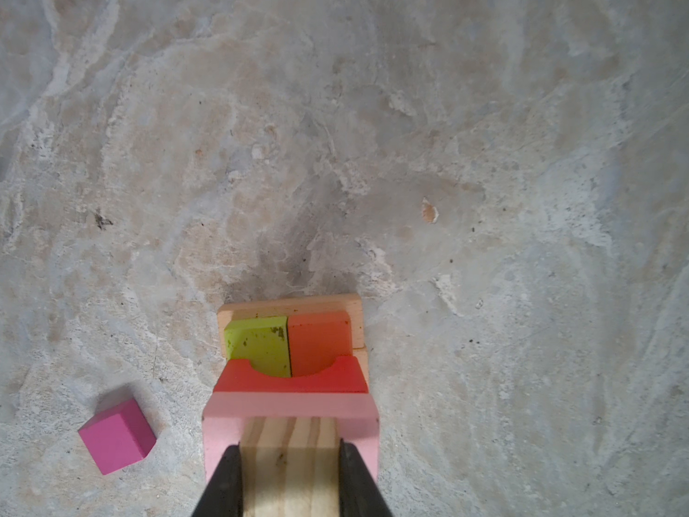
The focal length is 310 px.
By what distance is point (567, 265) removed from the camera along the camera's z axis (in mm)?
186

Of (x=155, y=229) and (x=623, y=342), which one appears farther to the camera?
(x=623, y=342)

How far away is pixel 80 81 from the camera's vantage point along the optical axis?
14.6 centimetres

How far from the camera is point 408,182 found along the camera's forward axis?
0.562 feet

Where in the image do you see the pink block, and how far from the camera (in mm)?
(286, 408), 103 mm

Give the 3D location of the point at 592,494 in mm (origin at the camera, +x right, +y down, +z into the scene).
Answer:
(146, 132, 203)

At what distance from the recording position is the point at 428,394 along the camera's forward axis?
185 millimetres

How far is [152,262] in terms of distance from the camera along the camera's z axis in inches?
6.24

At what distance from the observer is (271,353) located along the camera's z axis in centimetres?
14.1

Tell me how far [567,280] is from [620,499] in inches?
5.20

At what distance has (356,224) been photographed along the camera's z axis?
0.170 metres

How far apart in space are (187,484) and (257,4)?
254 mm

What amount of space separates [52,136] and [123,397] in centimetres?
14.2

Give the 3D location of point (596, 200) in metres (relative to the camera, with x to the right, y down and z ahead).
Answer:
(0.123, -0.026, 0.183)

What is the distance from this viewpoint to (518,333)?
0.187m

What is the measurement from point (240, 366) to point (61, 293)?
12.0 cm

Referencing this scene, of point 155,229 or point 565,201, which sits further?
point 565,201

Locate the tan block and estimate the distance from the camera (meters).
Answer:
[286,495], 0.085 meters
